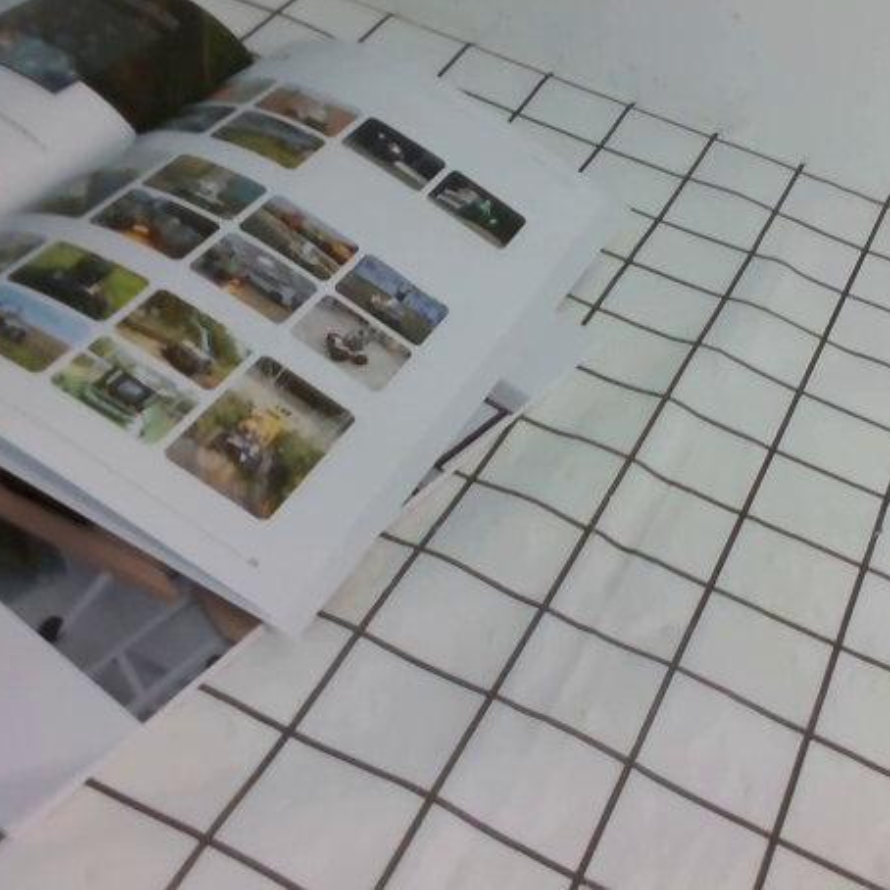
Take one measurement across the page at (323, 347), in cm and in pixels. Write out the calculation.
True span ~ 18.1 cm
Endpoints: (98, 171), (447, 444)
Span in the image = sqrt((447 - 98)**2 + (444 - 171)**2) = 443 px
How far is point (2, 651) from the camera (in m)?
0.358
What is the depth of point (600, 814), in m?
0.361
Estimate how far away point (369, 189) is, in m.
0.506
